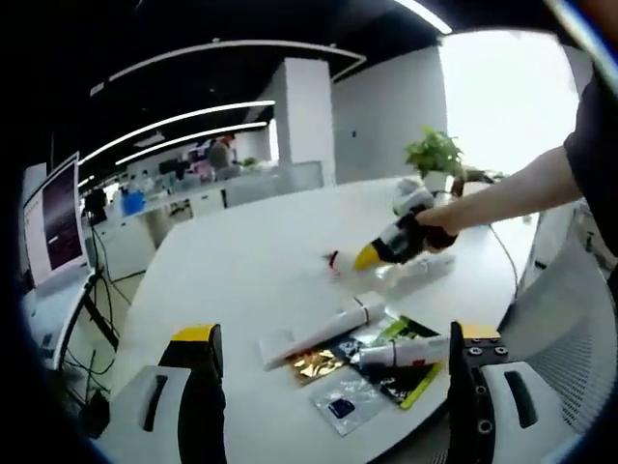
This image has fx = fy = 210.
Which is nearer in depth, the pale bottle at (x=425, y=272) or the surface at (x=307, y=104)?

the pale bottle at (x=425, y=272)

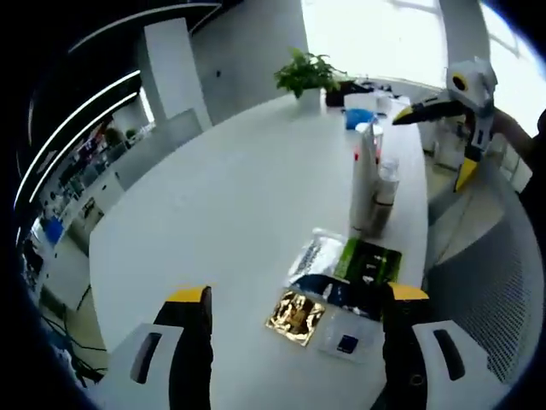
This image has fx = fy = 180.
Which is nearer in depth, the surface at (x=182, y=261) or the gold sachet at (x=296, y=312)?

the gold sachet at (x=296, y=312)

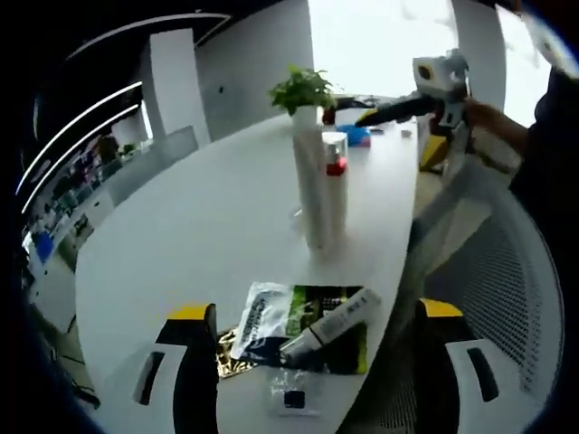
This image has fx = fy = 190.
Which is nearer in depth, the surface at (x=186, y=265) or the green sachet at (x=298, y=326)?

the green sachet at (x=298, y=326)

